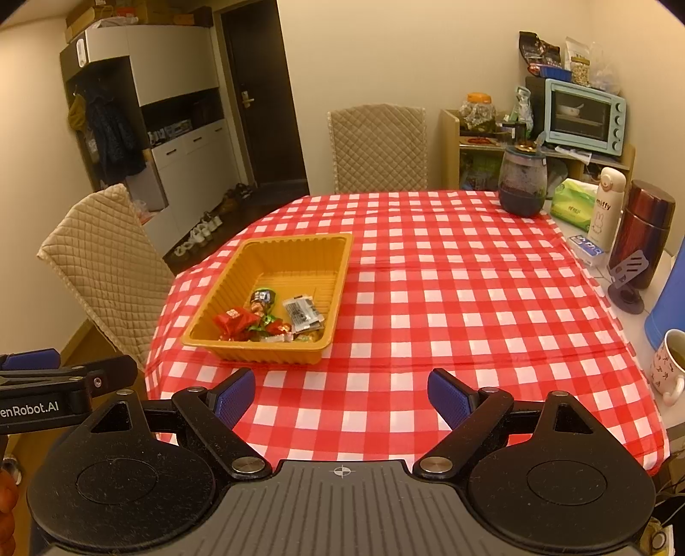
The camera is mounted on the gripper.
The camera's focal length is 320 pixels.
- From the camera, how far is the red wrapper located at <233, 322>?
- 44.0 cm
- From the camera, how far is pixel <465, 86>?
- 122.4 cm
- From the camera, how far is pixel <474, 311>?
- 46.7 cm
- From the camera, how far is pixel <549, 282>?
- 48.9 cm
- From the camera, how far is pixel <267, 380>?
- 41.3 cm
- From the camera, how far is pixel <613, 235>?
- 51.4 cm
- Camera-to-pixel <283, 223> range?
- 78.7 cm
